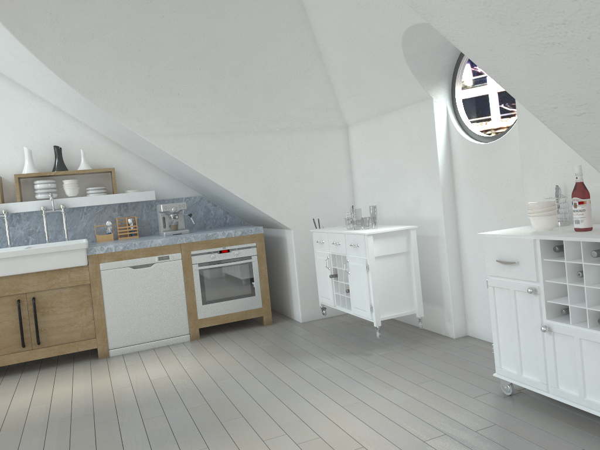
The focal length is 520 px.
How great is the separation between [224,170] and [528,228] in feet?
8.95

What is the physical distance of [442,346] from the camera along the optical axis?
388cm

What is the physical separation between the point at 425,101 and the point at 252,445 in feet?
9.14

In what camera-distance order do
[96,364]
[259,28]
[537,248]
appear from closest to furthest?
[537,248] < [259,28] < [96,364]

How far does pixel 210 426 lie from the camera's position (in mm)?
2889

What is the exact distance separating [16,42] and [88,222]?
214 centimetres

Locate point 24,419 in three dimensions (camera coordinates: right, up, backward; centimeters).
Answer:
(-173, -132, -326)

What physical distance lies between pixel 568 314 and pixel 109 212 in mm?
4351

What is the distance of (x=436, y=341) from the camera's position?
401 cm

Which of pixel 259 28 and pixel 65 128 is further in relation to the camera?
pixel 65 128

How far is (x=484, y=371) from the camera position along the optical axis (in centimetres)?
329

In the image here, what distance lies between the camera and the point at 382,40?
12.3 ft

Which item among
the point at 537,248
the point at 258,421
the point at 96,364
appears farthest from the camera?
the point at 96,364

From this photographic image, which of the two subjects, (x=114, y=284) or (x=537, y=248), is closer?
(x=537, y=248)

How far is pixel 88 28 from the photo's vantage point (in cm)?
360

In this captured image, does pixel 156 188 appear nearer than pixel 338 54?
No

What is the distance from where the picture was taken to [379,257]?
3.92 meters

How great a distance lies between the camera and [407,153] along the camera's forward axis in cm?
437

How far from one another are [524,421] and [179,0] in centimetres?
333

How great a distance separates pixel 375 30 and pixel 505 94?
37357mm

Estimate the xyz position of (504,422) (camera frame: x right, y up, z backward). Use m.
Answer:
(1.02, -1.06, -2.59)

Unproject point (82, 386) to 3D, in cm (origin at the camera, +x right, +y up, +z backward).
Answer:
(-158, -129, -379)

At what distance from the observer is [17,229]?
5051mm
